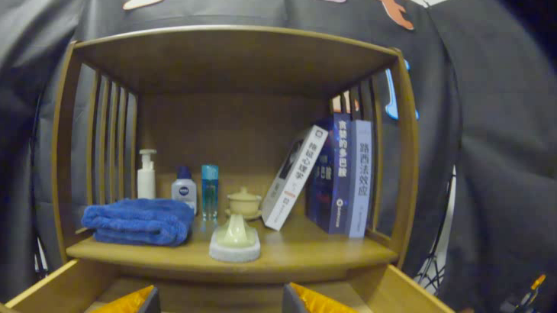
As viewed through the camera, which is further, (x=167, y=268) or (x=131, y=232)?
(x=131, y=232)

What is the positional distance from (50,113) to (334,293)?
918mm

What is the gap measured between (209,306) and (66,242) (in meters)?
0.26

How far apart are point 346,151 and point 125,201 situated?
44.0 cm

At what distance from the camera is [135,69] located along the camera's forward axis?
42.0 centimetres

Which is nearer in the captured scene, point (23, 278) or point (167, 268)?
point (167, 268)

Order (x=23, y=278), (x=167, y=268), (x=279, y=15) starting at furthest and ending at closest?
(x=279, y=15), (x=23, y=278), (x=167, y=268)

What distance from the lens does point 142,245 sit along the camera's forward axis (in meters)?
0.32

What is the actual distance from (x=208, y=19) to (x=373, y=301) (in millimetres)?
1022

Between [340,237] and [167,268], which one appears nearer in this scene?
[167,268]

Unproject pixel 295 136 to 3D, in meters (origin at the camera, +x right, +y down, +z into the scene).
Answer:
(0.048, -0.064, 0.683)

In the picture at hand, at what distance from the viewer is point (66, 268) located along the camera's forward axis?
0.22m

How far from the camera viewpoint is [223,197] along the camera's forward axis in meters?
0.63

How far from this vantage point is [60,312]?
17.0 centimetres

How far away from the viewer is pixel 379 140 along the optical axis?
1.469 feet

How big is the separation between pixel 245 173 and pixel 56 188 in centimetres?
46.0

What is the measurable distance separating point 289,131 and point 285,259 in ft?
1.41

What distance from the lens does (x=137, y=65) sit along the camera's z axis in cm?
40.2

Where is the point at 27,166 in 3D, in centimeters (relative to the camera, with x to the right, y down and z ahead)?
(-71.4, -0.7, 45.4)

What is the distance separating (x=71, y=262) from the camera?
239mm

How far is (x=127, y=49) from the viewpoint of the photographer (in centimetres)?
32.9

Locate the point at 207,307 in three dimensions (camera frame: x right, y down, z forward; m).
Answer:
(-0.106, 0.280, 0.325)

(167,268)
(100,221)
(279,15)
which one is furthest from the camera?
(279,15)
